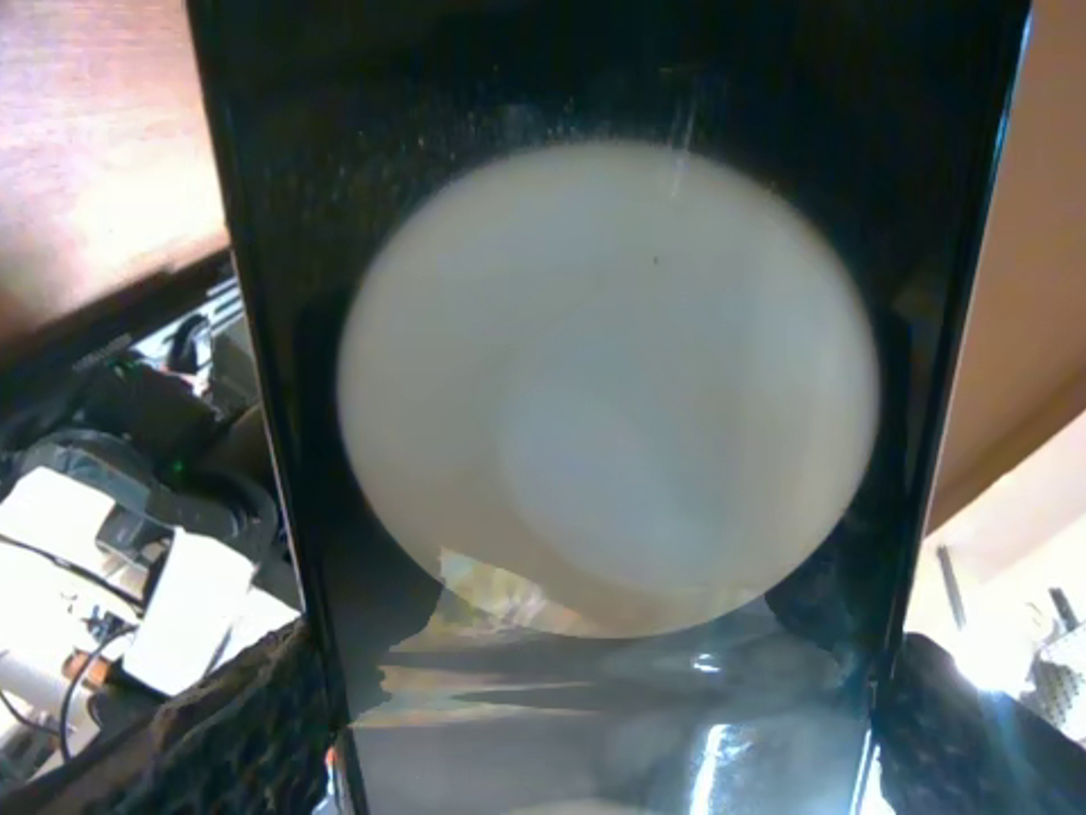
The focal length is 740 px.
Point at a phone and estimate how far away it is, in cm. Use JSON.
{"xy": [607, 388], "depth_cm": 7.6}
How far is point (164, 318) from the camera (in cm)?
47.6
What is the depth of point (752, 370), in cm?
7.5
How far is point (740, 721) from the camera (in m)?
0.097
